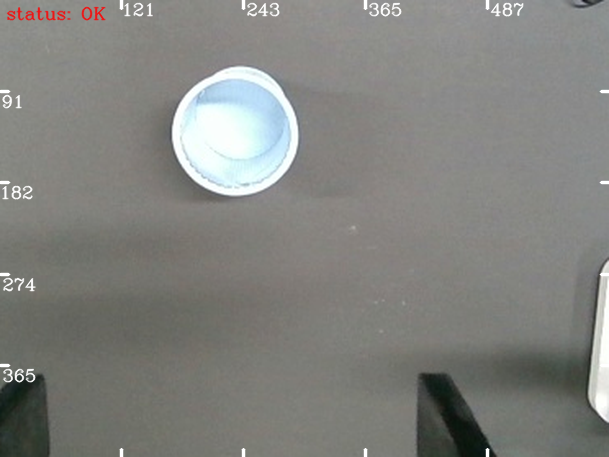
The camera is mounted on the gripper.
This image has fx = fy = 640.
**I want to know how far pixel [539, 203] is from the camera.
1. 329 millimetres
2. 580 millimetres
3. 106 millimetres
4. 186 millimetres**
2

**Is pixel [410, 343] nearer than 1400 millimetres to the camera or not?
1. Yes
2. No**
1

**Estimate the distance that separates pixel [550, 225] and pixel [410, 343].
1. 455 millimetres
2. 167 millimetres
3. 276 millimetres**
2

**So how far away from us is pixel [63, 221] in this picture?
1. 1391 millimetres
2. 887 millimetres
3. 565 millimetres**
3

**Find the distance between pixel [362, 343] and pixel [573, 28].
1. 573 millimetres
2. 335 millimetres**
2

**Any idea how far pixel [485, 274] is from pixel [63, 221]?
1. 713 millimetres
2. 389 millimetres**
2

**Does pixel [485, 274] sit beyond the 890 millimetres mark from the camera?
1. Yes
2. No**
2

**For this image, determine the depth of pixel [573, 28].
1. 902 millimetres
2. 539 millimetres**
2

